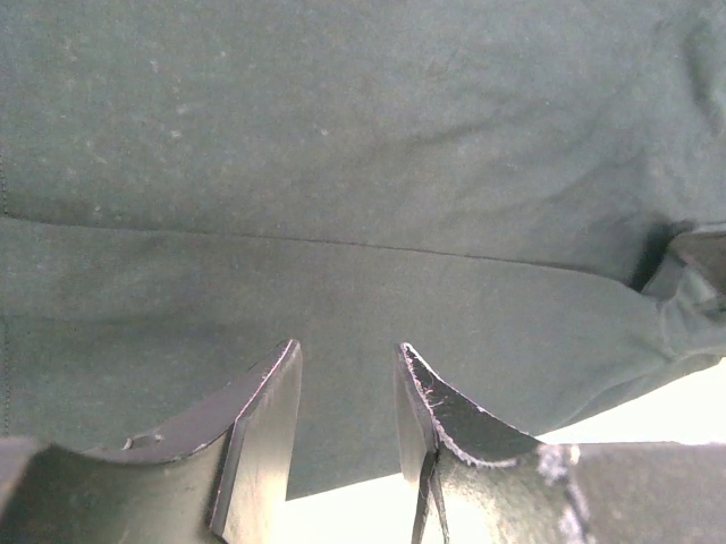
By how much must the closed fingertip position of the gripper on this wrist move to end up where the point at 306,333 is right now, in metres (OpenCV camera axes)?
(-0.024, 0.005, 0.075)

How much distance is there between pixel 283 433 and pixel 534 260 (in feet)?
0.754

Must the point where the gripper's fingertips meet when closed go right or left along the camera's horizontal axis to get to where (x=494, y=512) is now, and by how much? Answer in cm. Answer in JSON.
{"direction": "right", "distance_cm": 2.1}

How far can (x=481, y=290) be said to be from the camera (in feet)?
0.906

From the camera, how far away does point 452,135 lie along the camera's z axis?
0.241m

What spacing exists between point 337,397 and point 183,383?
80 millimetres

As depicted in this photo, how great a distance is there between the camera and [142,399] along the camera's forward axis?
0.190 meters

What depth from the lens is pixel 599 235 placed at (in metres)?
0.323

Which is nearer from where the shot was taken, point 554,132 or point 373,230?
point 373,230

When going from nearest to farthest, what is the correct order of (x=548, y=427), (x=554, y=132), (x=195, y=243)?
(x=195, y=243) → (x=554, y=132) → (x=548, y=427)

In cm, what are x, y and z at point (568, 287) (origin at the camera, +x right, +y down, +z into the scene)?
(14.3, 0.8, 31.8)

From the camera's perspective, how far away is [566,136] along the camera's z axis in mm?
285

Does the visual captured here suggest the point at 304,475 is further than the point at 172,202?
Yes

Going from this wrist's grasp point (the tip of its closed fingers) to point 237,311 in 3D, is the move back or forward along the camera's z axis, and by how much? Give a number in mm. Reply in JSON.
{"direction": "forward", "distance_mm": 55}

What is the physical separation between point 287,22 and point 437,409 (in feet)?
0.577

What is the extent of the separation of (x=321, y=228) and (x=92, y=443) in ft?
0.446

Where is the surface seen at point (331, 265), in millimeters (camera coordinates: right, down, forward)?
(-19, -5, 222)

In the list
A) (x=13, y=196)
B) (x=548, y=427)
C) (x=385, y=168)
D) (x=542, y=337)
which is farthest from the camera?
(x=548, y=427)

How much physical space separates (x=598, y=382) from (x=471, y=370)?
0.146 metres

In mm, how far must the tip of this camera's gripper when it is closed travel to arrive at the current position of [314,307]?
77

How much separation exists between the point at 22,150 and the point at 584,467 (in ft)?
0.635

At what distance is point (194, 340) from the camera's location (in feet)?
0.644

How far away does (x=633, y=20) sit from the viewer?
294 mm

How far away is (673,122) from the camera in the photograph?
340mm

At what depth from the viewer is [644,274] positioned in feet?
1.189

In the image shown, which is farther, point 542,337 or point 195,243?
point 542,337

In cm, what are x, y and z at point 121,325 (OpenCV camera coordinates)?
(-10.2, 2.1, 18.1)
